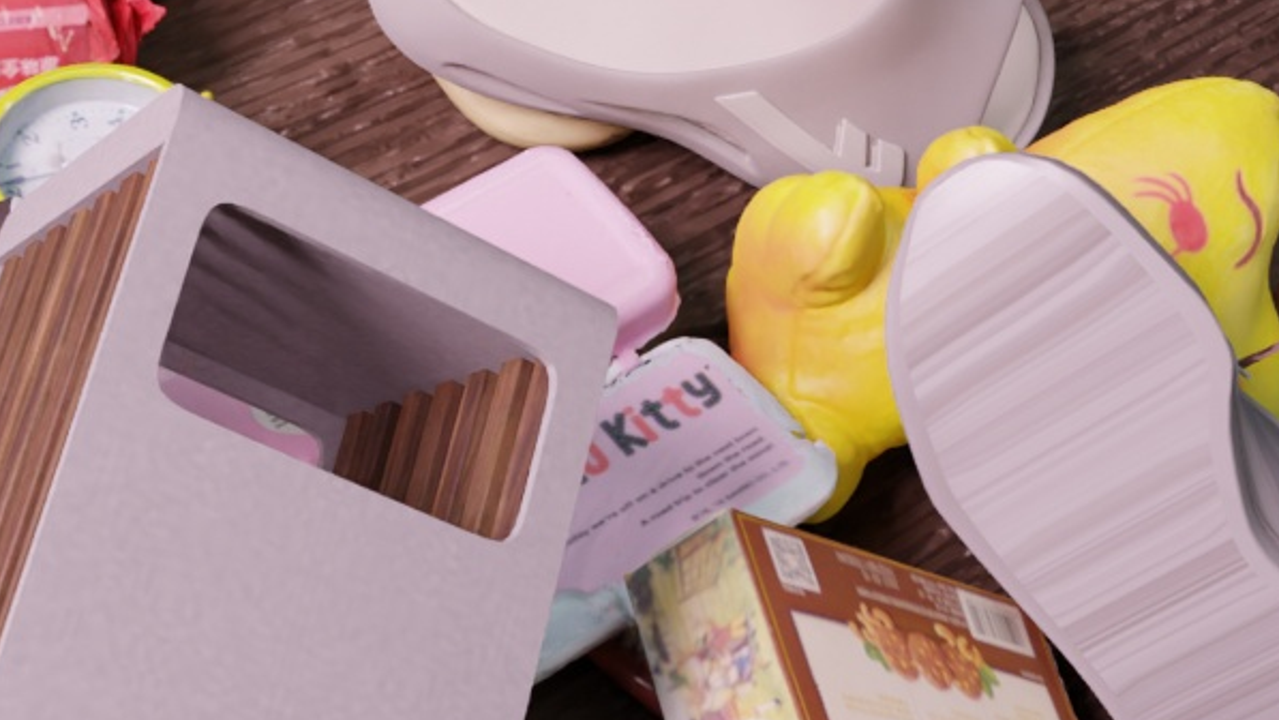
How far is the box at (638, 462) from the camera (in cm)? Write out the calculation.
Edge pixels: (497, 166), (797, 523)
True size: about 13.6 cm
Size in pixels = sqrt((797 - 497)^2 + (523 - 166)^2) = 466 px
Focal length: about 1970 px
Depth = focal length * true size / size in pixels = 1970 * 13.6 / 466 = 57.5 cm
